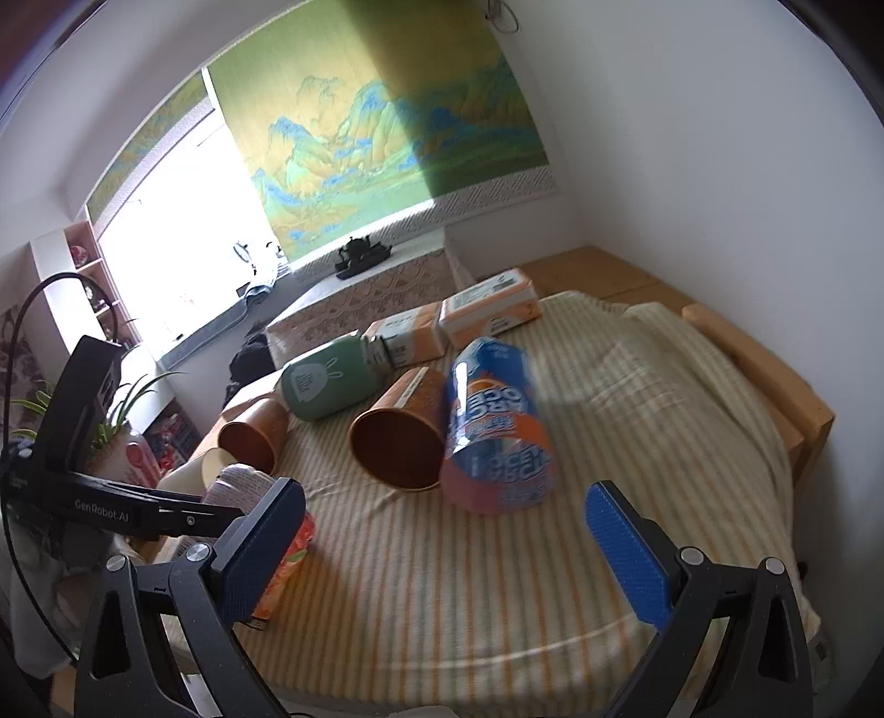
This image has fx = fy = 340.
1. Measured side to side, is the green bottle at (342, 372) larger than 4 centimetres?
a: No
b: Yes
b: Yes
